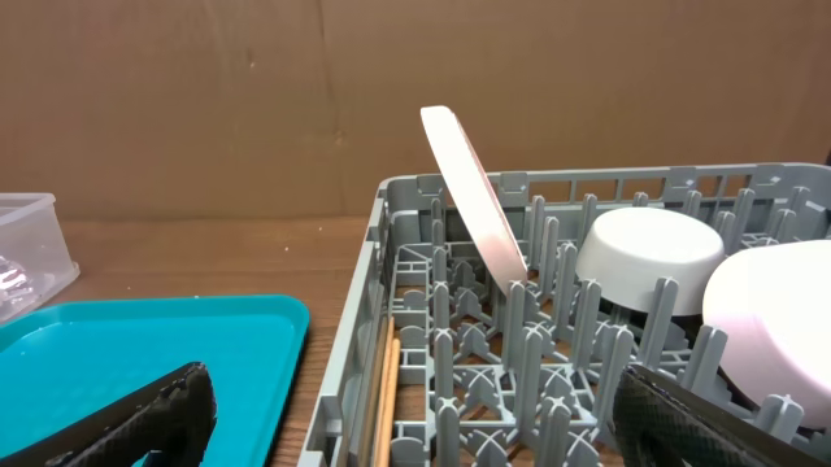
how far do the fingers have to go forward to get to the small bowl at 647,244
230 millimeters
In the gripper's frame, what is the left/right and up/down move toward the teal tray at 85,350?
305 millimeters left, 190 millimeters down
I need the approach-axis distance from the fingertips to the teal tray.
232 millimeters
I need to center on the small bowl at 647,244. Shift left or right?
right
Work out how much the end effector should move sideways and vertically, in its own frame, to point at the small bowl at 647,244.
187 millimeters right, 77 millimeters down
